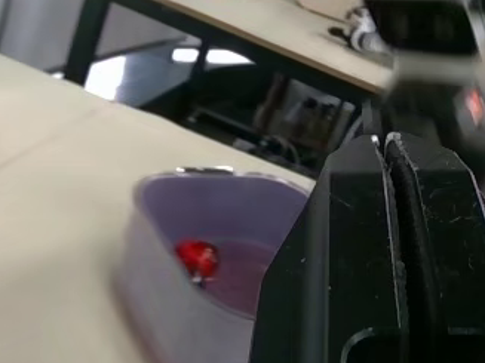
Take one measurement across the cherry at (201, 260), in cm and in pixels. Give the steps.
Physical size ~ 3.0 cm
Edges: (188, 240), (212, 276)
Size in the image = sqrt((212 - 188)**2 + (276 - 240)**2) = 43 px
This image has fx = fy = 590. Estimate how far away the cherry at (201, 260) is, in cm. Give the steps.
Depth = focal length * physical size / size in the image = 590 * 3.0 / 43 = 41.2 cm
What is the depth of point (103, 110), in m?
0.657
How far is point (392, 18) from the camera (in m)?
0.234
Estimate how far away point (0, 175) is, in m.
0.455
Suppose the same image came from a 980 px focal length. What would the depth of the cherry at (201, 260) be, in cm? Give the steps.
Depth = focal length * physical size / size in the image = 980 * 3.0 / 43 = 68.4 cm
